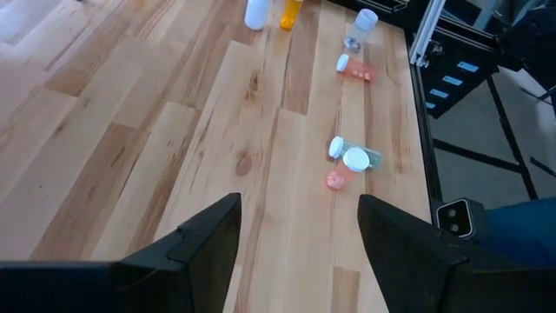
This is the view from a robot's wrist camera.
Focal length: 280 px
1. Suppose a depth-based mist overlay is applied to the picture. Which of the pink bottle near (352,165) or the white bottle near (252,20) would be hidden more by the mist?
The white bottle
2. Which direction, left or right, do you sweep the pink bottle near (352,165) to get it closer to the gripper, as the camera sees it?
Left
3. Going to the white bottle near (252,20) and then back again, does the gripper move leftward first, in the camera's view?
Yes
